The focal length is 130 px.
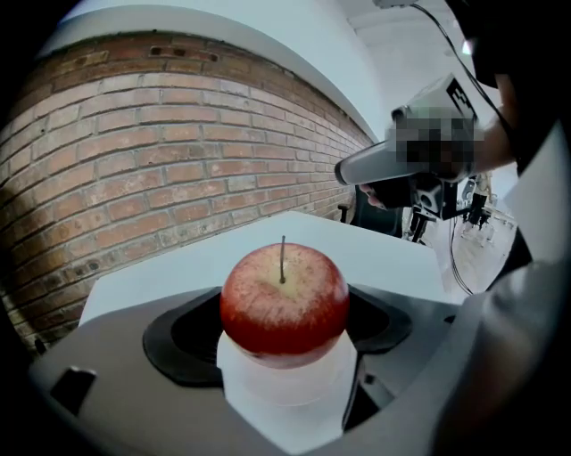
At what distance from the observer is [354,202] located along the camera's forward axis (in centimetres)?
139.3

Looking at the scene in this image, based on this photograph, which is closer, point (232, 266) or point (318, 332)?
point (318, 332)

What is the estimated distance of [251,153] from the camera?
44.1 cm

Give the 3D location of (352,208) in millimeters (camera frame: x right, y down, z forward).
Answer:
(718, -183, 1338)

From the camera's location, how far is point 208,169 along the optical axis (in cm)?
35.6

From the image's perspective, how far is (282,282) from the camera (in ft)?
0.25

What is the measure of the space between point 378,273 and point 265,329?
10.75 inches

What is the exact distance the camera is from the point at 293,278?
79 mm

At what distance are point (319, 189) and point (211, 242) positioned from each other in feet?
2.25

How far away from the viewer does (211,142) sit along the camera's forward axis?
335 mm

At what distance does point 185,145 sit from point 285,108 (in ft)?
1.47

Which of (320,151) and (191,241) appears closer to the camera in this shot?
(191,241)

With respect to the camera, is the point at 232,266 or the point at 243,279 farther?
the point at 232,266

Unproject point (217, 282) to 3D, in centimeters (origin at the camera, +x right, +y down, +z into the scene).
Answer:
(-13.4, 11.3, 23.7)

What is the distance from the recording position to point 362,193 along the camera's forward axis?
1.14 meters

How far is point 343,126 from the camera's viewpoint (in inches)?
34.91

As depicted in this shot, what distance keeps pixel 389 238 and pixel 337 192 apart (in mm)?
740

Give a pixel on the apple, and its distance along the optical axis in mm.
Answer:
(284, 299), 69 mm

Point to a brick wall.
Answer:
[177,160]
